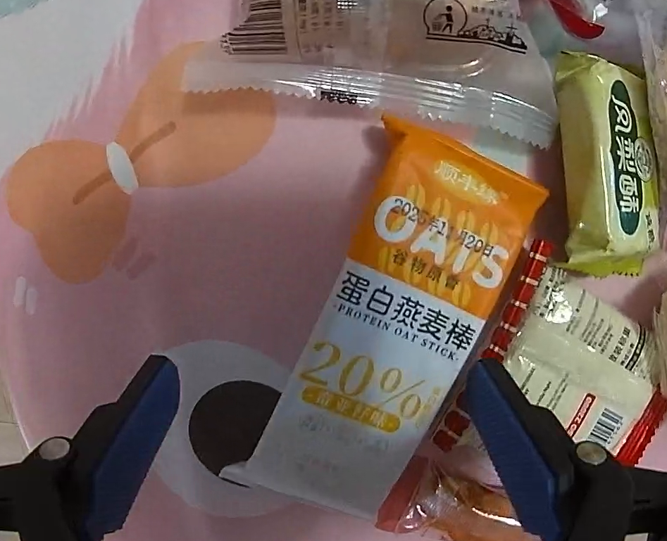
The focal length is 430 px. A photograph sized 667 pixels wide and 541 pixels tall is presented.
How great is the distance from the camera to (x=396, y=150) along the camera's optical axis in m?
0.110

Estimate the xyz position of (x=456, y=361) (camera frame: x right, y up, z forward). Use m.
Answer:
(0.033, -0.025, 0.113)

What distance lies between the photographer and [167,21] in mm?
127

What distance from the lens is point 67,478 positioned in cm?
6.5

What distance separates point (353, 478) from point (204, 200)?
0.096 m

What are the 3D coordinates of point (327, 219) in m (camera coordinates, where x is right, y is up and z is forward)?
(-0.002, 0.015, 0.129)

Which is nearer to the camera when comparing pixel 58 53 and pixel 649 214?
pixel 649 214

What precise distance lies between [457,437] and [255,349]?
0.225 ft

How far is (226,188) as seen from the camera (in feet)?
0.427

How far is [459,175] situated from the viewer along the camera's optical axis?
0.107 metres

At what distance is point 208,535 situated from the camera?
141mm

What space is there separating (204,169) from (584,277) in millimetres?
128

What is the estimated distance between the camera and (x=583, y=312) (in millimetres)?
114

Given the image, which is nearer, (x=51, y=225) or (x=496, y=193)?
(x=496, y=193)

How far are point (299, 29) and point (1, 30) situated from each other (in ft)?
0.504

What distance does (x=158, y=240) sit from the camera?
13.3 centimetres

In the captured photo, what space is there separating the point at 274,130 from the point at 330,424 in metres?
0.089

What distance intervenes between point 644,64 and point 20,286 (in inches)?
8.95

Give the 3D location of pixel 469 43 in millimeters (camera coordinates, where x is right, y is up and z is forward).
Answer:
(36, 58, 97)

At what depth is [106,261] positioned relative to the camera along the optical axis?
13.4 centimetres
